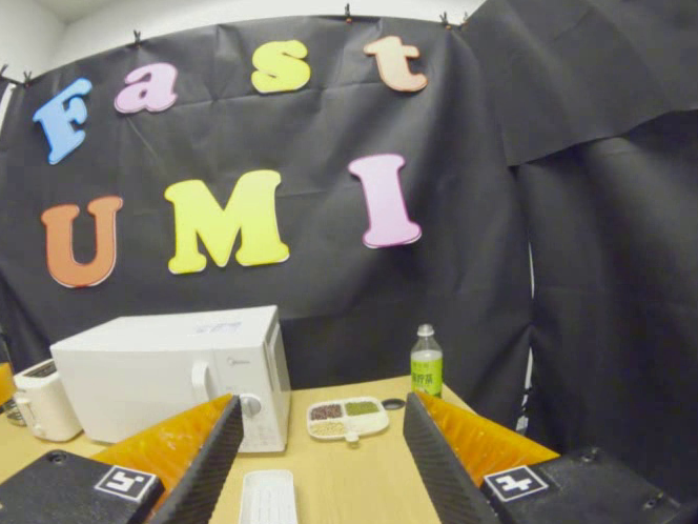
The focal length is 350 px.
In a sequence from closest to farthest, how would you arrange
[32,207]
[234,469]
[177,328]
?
[234,469] → [177,328] → [32,207]

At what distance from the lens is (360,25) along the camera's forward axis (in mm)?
955

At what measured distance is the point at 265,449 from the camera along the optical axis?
0.48 meters

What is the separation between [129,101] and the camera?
0.83m

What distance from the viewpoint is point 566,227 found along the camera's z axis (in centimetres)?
77.5

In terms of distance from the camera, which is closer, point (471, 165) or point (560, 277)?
point (560, 277)

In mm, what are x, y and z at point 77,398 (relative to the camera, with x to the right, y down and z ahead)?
(-492, 288, 417)

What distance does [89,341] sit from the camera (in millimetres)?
472

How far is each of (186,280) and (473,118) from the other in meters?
1.05

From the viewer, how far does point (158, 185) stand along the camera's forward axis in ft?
2.84

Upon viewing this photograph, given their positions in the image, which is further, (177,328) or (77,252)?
(77,252)

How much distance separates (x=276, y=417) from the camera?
488 millimetres

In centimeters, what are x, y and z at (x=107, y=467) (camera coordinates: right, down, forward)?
(-6.5, 6.6, 5.8)

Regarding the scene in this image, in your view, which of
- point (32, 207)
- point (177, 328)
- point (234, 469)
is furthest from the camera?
point (32, 207)

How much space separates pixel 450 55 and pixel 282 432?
135.2 cm

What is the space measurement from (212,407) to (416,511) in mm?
387

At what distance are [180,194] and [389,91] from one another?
0.75 metres

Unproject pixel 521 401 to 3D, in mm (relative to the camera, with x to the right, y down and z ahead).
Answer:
(620, 543, 972)

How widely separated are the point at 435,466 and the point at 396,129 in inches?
39.84

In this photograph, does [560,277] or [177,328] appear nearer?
[177,328]

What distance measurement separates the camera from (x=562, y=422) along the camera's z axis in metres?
0.76

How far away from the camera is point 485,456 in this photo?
0.09 meters

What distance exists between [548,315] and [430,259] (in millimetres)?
413
